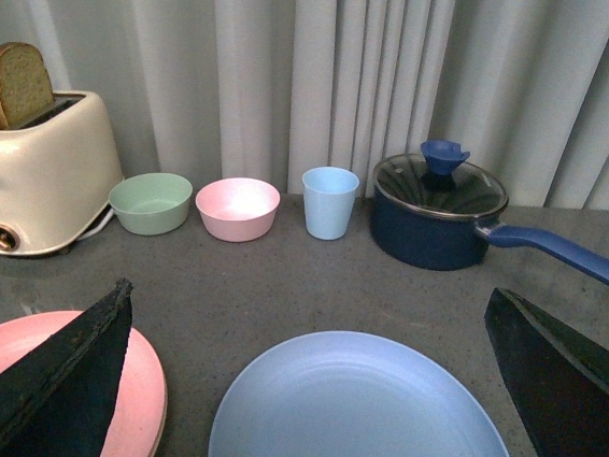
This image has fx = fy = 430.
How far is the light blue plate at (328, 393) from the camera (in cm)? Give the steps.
Real size: about 20.6 cm
Edge pixels: (226, 394), (469, 394)
Apparent size = 469 - 226 = 243 px
Depth = focal length * real size / apparent size = 430 * 20.6 / 243 = 36.5 cm
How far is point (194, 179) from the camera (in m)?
0.723
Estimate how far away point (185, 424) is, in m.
0.360
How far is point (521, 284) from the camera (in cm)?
51.6
